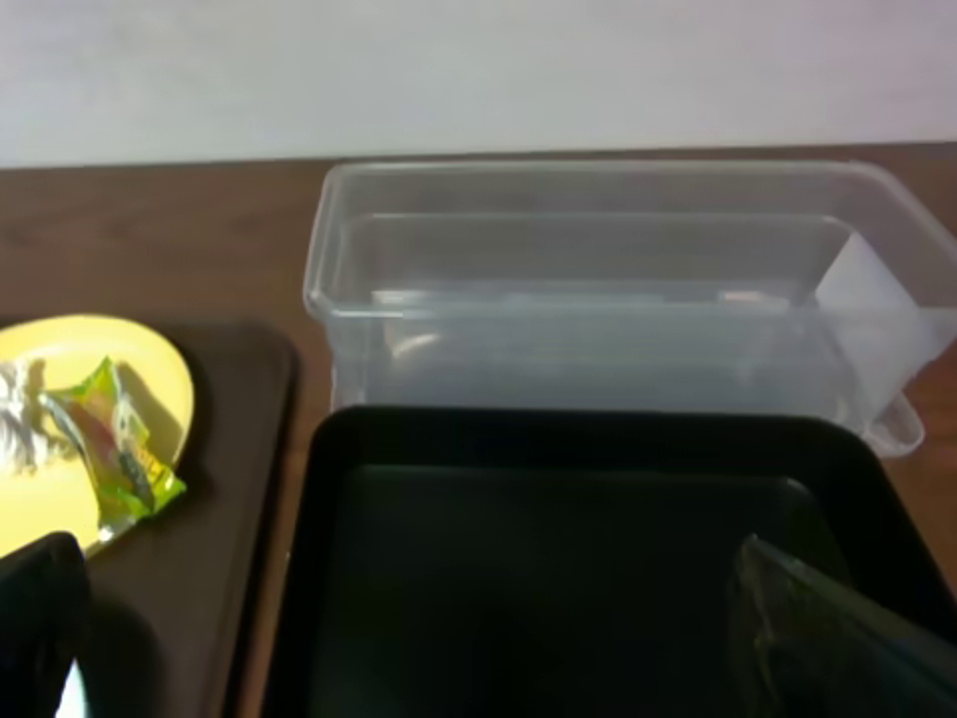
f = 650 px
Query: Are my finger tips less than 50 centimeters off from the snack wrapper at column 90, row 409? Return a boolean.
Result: true
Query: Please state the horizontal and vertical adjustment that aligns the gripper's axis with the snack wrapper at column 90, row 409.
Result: left by 17.6 centimeters, then down by 11.0 centimeters
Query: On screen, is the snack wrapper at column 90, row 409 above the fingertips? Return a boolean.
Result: true
